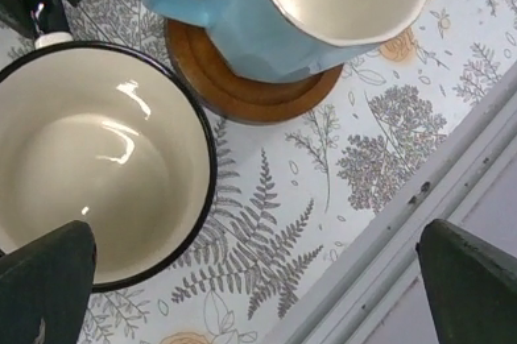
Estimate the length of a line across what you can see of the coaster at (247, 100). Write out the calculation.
Actual size: about 8.9 cm
Edge pixels: (172, 61), (319, 102)
Size in pixels = sqrt((319 - 172)^2 + (102 - 61)^2) = 153 px
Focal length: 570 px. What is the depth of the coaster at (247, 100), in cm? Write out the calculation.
Depth = focal length * actual size / size in pixels = 570 * 8.9 / 153 = 33.2 cm
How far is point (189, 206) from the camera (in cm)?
22.1
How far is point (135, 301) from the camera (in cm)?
30.6
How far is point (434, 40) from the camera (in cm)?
38.3
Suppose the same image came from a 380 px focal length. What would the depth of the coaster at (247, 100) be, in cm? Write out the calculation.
Depth = focal length * actual size / size in pixels = 380 * 8.9 / 153 = 22.1 cm
